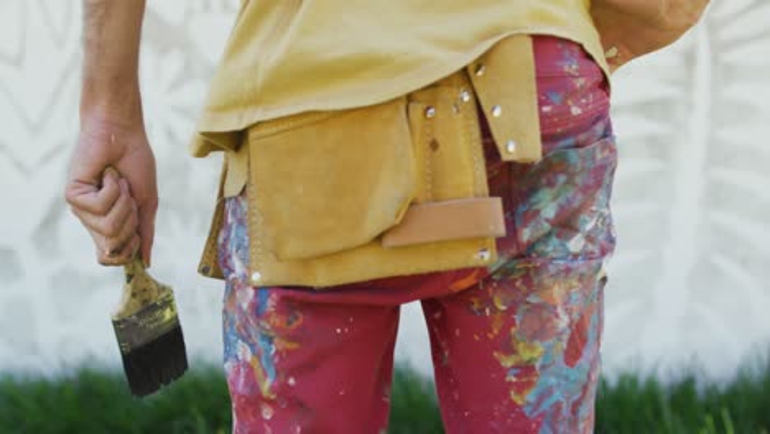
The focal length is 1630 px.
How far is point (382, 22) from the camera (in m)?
1.451
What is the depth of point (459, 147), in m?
1.462
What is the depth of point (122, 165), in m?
1.634
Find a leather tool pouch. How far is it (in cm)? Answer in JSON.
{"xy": [331, 180], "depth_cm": 145.9}
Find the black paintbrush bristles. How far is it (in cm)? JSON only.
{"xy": [155, 362], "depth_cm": 172.1}
